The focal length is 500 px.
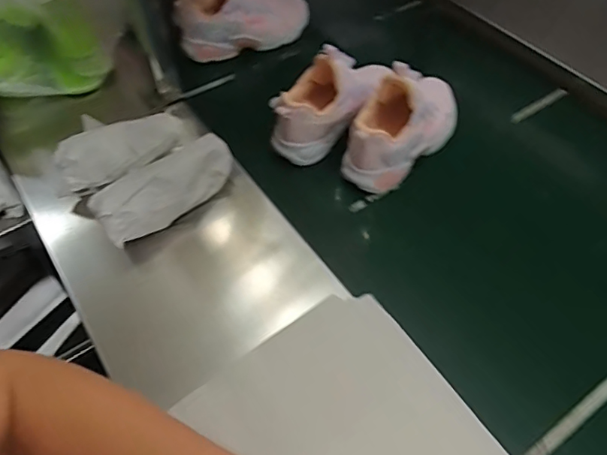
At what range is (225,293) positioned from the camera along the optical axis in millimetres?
1202

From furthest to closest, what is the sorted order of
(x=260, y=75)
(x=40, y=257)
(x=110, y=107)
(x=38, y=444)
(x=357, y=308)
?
1. (x=40, y=257)
2. (x=260, y=75)
3. (x=110, y=107)
4. (x=357, y=308)
5. (x=38, y=444)

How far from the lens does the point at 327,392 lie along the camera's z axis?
0.402 m

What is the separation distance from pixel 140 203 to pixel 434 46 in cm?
63.2

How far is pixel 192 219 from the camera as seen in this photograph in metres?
0.588

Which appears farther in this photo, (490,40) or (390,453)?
(490,40)

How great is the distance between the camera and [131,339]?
3.672ft

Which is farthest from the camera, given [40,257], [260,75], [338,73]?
[40,257]

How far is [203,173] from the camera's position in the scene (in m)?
0.573

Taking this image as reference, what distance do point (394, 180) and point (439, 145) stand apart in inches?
3.68

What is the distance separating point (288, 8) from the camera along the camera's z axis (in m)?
0.809

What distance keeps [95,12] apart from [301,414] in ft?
1.878

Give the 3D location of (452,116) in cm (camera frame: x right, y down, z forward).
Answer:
(20.2, -15.1, 67.7)

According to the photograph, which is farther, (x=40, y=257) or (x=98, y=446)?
(x=40, y=257)

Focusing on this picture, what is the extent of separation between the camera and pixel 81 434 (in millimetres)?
313

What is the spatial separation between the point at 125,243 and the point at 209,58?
0.388 meters

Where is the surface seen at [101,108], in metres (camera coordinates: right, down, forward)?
(-0.294, -0.173, 0.726)

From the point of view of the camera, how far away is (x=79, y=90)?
2.381 feet

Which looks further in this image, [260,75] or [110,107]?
[260,75]

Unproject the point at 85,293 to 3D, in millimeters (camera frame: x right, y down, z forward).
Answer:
(-445, 135, 1017)

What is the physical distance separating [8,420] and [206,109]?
0.537 m

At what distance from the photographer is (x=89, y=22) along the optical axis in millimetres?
667

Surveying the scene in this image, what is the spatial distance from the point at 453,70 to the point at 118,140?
591 mm
